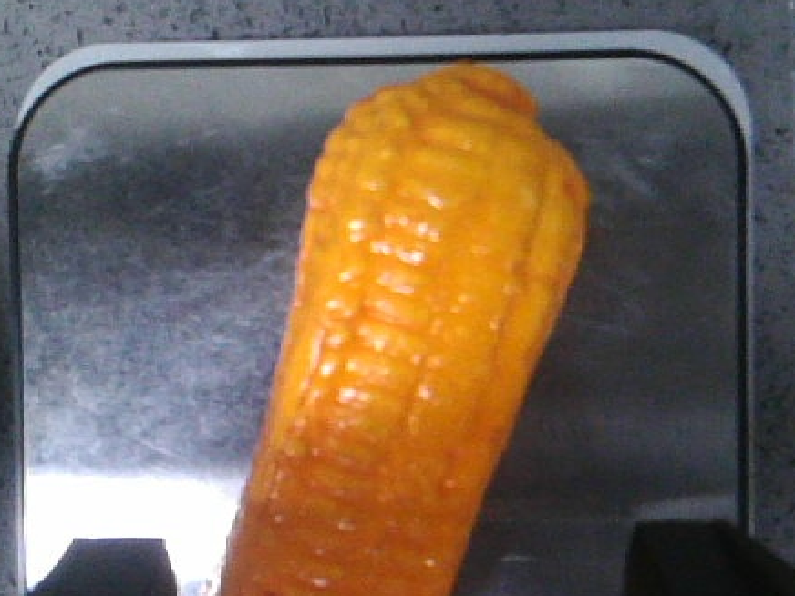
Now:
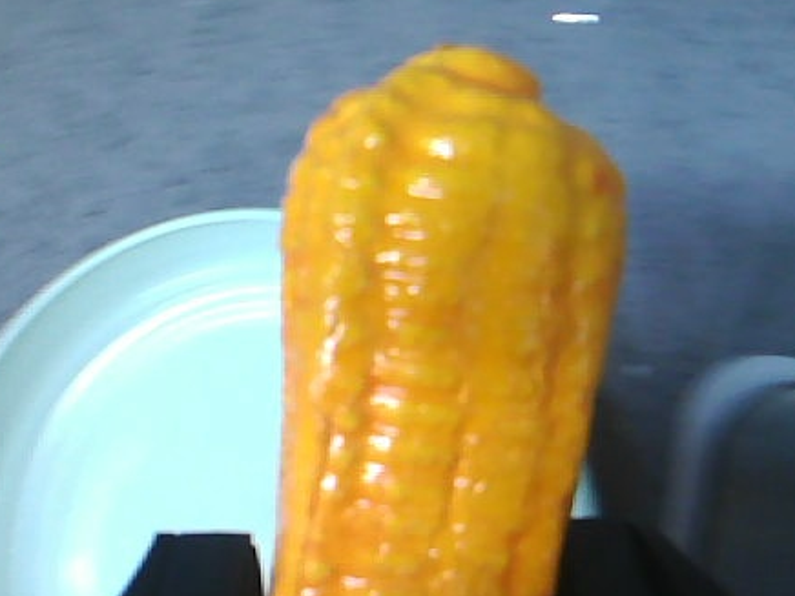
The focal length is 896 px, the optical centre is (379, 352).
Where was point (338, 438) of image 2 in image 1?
moved
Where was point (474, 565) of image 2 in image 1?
moved
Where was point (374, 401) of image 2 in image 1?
moved
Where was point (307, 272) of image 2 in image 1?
moved
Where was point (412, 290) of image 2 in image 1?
moved
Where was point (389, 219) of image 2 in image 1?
moved
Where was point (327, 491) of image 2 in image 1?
moved
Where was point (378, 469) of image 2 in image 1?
moved
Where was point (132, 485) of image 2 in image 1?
out of view
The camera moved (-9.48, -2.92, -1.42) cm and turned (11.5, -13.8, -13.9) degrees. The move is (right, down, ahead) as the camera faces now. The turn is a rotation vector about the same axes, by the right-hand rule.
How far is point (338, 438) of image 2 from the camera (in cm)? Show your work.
Same point in image 1: it moved, so can't triangulate
Depth by eye: about 9.2 cm
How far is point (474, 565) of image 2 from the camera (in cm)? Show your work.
Same point in image 1: it moved, so can't triangulate
Depth by eye: about 9.3 cm
